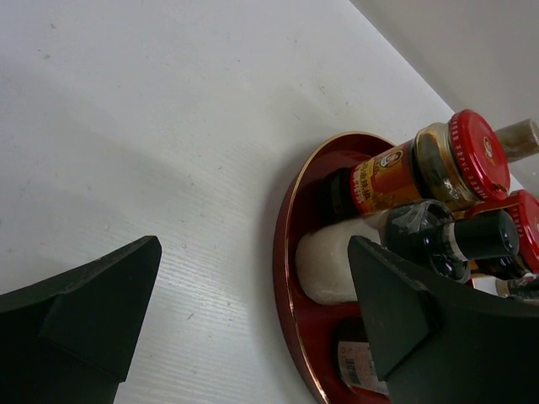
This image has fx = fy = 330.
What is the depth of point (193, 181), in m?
0.24
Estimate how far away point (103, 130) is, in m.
0.21
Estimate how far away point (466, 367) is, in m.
0.06
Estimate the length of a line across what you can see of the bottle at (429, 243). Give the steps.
True span ≈ 14.4 cm
Edge pixels: (295, 266), (515, 229)
Apparent span = √((515 − 295)² + (266 − 229)²) = 223 px
